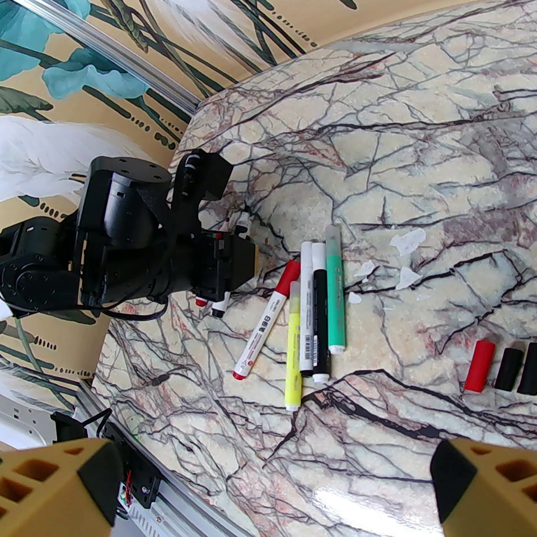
**Which way is the green pen at [333, 239], left or right of the gripper jaws? Tell me briefly.**
For the green pen at [333, 239], it's right.

**what's the forward distance to the red pen cap at [485, 349] from the fingertips along the approach axis
In m, please. Tell me briefly.**
0.121 m.

**Which way to the red pen cap at [485, 349] from the tool tip, left or right? Tell me briefly.**
The answer is right.

**How far away along the pointing direction is the green pen at [333, 239] from the gripper fingertips (m)? Tell me briefly.**
Roughly 0.294 m.

